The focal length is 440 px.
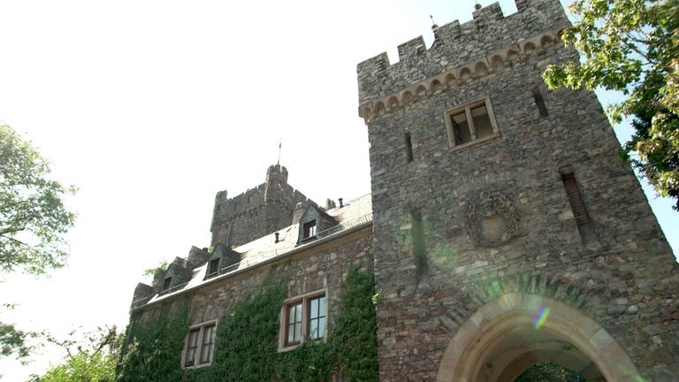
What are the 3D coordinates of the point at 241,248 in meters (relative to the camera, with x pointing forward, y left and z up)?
(20.19, 4.45, -2.60)

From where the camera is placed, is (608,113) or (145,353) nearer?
(608,113)

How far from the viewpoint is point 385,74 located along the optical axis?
12.3m

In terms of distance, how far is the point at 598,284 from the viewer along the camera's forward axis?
7.26 meters

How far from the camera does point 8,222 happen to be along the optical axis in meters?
17.7

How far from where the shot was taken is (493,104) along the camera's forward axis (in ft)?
33.4

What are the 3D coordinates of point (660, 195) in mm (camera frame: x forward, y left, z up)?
(7020, -5095, -77)

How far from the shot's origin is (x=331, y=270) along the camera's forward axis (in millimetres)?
12156

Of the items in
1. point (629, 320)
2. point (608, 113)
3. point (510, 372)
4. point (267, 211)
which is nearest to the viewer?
point (629, 320)

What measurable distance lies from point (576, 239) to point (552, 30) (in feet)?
16.9

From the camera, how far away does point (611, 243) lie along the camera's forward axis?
7457mm

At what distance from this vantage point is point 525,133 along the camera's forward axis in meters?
9.40

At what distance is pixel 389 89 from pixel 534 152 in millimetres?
4342

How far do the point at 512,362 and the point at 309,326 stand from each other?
199 inches

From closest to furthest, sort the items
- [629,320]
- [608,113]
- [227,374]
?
[629,320], [608,113], [227,374]

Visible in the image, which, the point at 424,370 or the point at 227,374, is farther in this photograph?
the point at 227,374

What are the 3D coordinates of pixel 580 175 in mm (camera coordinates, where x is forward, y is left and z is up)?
(8336, -4536, 291)

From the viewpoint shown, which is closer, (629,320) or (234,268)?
(629,320)

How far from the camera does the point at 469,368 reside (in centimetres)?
800

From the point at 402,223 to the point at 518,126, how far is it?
3.26 meters

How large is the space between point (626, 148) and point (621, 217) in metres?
1.28

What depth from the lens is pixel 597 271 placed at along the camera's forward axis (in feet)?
24.1

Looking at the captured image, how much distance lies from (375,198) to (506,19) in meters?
5.50
